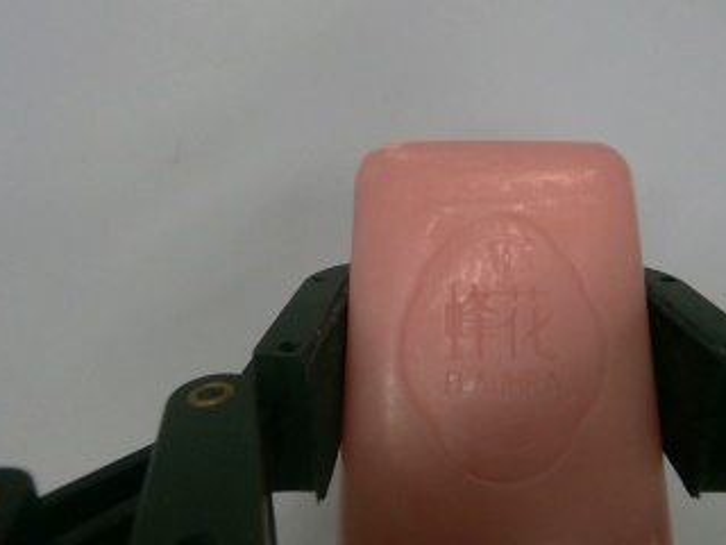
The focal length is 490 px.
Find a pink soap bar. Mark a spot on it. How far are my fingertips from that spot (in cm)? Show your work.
Where the fingertips would meet: pixel (477, 305), depth ~ 11.4 cm
Pink soap bar: pixel (504, 455), depth ~ 6.8 cm
Ahead = object depth - fingertip depth = 6.8 - 11.4 = -4.6 cm
Right of the fingertips ~ 0.0 cm
Down from the fingertips ~ 1.8 cm
Straight-line distance = sqrt(ahead**2 + right**2 + down**2) = sqrt((-4.6)**2 + 0.0**2 + 1.8**2) = 4.9 cm
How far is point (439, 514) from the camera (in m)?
0.068
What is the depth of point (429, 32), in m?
0.160
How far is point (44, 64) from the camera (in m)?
0.156
